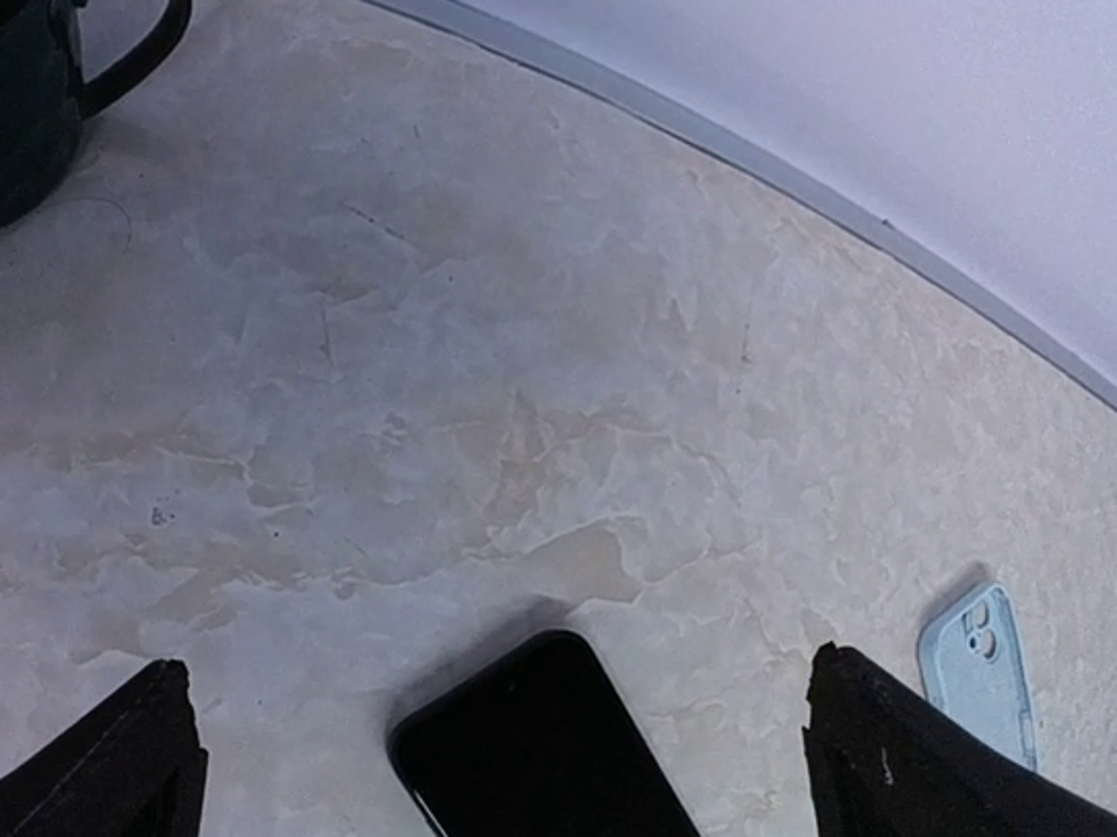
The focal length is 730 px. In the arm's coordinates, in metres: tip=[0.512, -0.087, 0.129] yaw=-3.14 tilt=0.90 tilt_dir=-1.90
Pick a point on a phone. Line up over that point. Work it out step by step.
Phone: at (534, 749)
Where the gripper would land: (350, 660)
Error right in the picture ≈ 0.054 m
Error up in the picture ≈ -0.028 m
Picture right, in the arm's axes = (cos(yaw), sin(yaw)) = (cos(-3.14), sin(-3.14)) = (-1.000, -0.002)
Picture up, in the arm's axes = (-sin(yaw), cos(yaw)) = (0.002, -1.000)
Move = error right × picture right + error up × picture up = 0.054 × (-1.000, -0.002) + (-0.028) × (0.002, -1.000) = (-0.054, 0.028) m
Target = tip + move = (0.512, -0.087) + (-0.054, 0.028) = (0.458, -0.059) m
Length of the move = √((-0.054)² + 0.028²) = 0.061 m
Lined up already (within 0.02 m)? 0.061 ≥ 0.02, so no
